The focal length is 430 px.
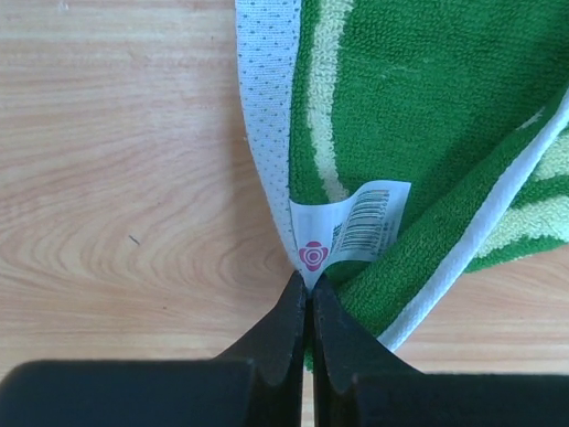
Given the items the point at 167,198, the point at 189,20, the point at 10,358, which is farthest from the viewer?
the point at 10,358

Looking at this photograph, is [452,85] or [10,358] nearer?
[452,85]

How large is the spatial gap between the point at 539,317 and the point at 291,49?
0.448 ft

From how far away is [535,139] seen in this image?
119 millimetres

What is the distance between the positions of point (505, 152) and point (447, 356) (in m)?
0.089

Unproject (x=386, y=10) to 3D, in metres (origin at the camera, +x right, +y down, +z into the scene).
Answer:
(0.026, -0.052, 0.110)

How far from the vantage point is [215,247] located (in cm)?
14.4

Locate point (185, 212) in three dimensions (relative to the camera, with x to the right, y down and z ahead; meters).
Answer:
(-0.031, 0.000, 0.139)

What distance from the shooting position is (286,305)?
0.112m

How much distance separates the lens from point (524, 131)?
0.122 meters

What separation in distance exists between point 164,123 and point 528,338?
158 millimetres

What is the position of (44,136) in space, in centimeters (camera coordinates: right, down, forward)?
(-6.8, -2.2, 12.7)

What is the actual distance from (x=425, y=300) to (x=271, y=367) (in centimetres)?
7.3

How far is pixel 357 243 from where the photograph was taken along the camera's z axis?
138mm

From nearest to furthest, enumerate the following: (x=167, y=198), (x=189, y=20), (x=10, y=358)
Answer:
(x=189, y=20)
(x=167, y=198)
(x=10, y=358)

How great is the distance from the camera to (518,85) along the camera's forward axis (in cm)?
12.0

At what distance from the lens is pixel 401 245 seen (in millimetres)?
133

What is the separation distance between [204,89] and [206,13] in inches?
0.76

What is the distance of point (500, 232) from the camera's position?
0.129m

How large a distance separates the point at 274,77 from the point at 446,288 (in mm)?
80

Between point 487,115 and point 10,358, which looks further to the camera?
point 10,358

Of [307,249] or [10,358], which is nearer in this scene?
[307,249]

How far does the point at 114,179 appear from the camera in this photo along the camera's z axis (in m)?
0.133
